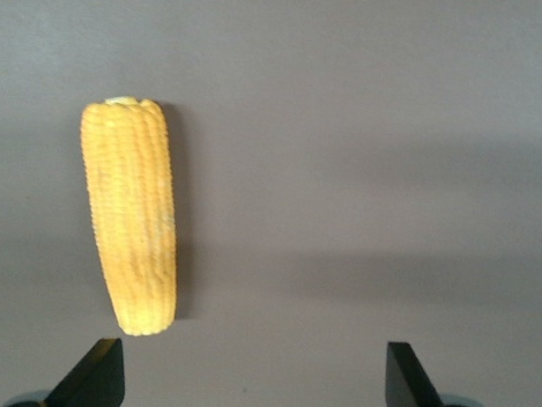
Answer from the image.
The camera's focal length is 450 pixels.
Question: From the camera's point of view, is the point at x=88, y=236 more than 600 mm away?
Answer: no

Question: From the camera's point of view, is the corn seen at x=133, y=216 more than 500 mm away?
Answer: no

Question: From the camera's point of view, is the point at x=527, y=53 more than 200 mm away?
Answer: yes

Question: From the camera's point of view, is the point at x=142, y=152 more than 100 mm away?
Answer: yes

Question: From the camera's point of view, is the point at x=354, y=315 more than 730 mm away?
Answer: no

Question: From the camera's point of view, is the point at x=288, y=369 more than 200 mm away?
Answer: yes

